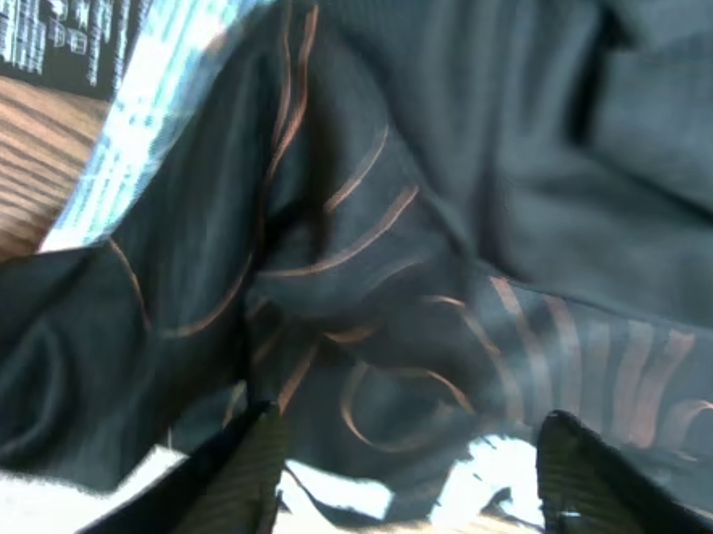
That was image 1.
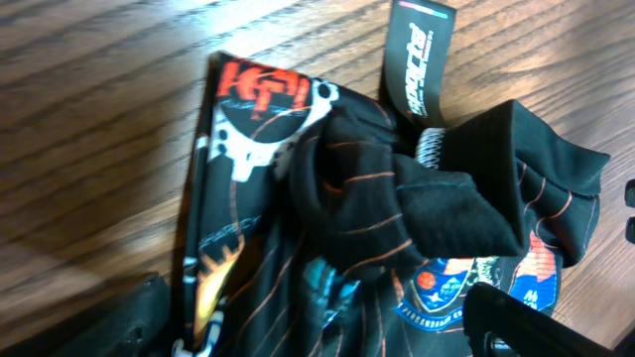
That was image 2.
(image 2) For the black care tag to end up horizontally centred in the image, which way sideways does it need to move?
Left.
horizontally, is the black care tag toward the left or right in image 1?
Left.
